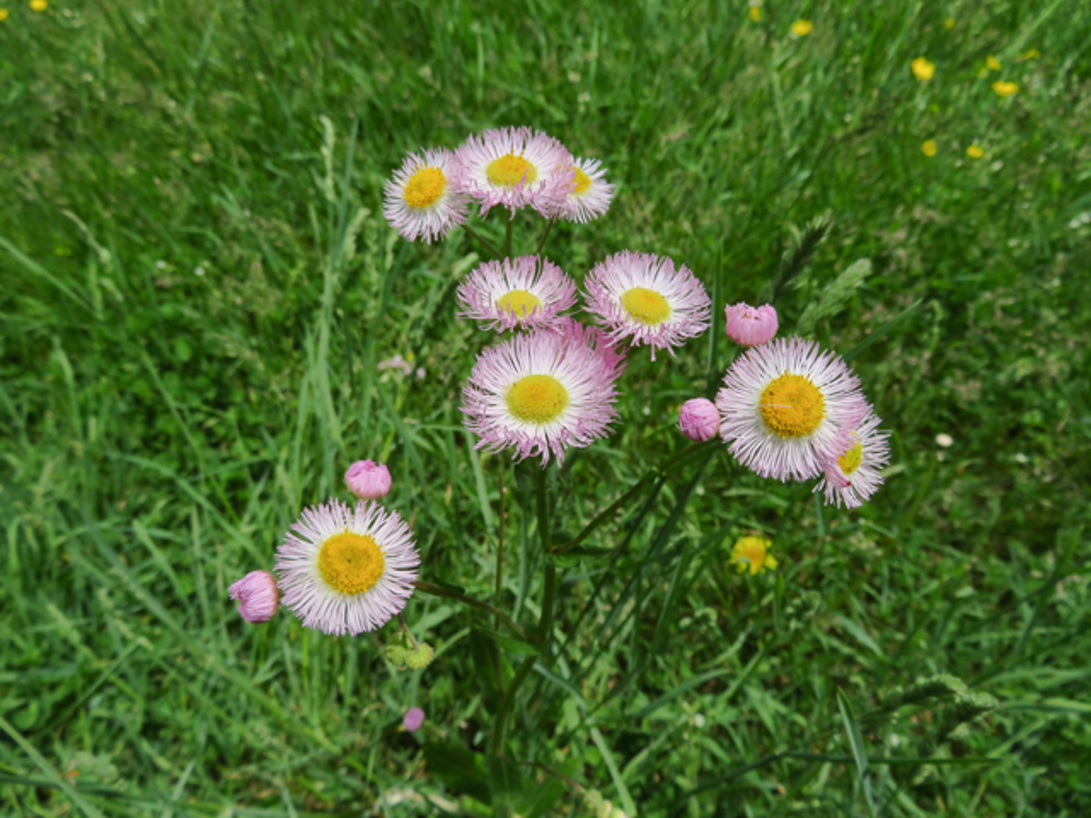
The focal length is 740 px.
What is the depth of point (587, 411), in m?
0.12
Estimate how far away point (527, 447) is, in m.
0.11
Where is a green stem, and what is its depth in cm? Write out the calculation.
Pixel: (631, 495)
Edges: (553, 553), (715, 438)
Size in the image = √((715 - 553)² + (553 - 438)²) = 199 px
True size ≈ 3.1 cm
Depth = focal length × true size / size in the image = 740 × 3.1 / 199 = 11.5 cm
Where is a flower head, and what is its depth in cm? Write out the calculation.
Pixel: (544, 391)
Edges: (466, 421), (623, 360)
Size in the image = √((623 - 466)² + (421 - 360)²) = 168 px
True size ≈ 2.7 cm
Depth = focal length × true size / size in the image = 740 × 2.7 / 168 = 11.9 cm
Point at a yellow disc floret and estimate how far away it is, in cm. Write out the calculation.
Pixel: (352, 563)
Edges: (319, 558), (386, 566)
Size in the image = √((386 - 319)² + (566 - 558)²) = 67 px
True size ≈ 1.1 cm
Depth = focal length × true size / size in the image = 740 × 1.1 / 67 = 12.1 cm
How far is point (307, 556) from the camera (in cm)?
12.1
